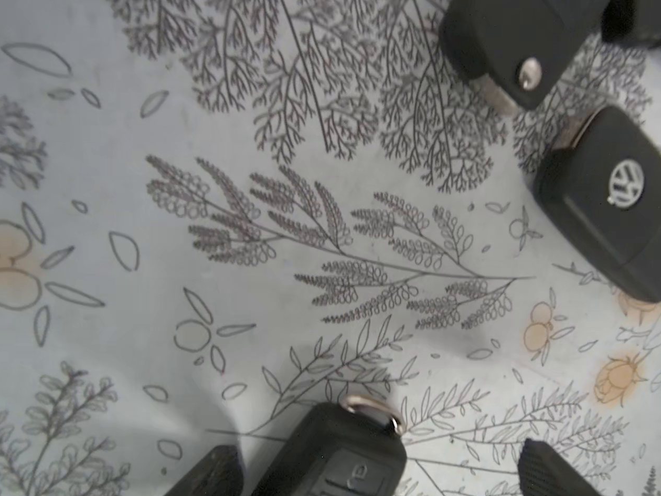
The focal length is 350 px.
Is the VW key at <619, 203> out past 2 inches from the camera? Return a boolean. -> True
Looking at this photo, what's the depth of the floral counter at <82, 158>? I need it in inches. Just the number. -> 3.3
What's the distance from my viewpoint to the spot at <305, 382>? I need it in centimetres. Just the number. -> 10.1
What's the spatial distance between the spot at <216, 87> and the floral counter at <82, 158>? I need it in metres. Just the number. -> 0.032
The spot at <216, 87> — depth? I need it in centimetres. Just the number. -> 8.6
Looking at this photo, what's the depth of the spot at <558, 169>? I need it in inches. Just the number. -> 3.6
